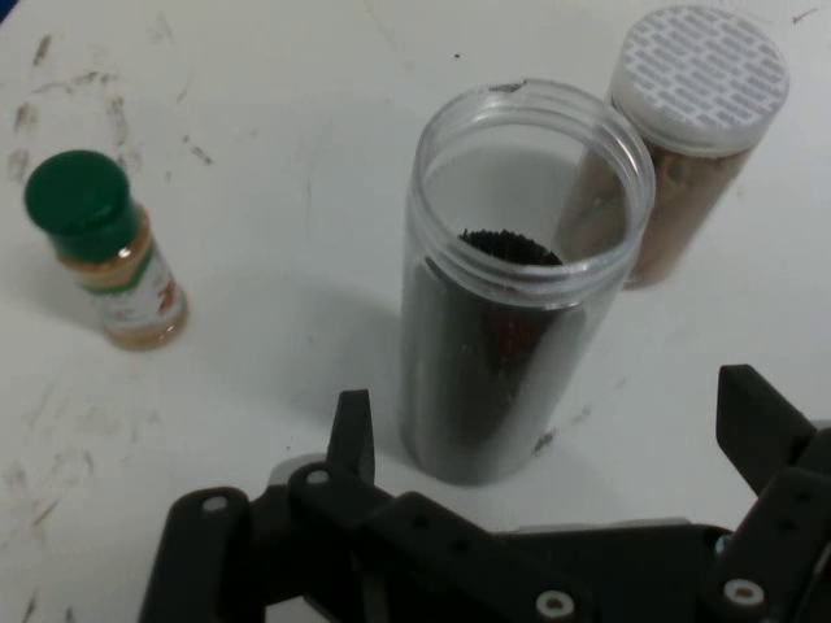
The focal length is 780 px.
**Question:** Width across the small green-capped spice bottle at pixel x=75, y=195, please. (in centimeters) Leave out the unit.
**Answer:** 3.3

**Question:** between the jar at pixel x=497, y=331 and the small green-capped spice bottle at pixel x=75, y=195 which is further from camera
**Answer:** small green-capped spice bottle

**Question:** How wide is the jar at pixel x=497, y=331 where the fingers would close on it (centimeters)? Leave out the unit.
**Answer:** 5.8

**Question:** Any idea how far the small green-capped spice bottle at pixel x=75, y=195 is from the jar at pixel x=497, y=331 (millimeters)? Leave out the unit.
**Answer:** 166

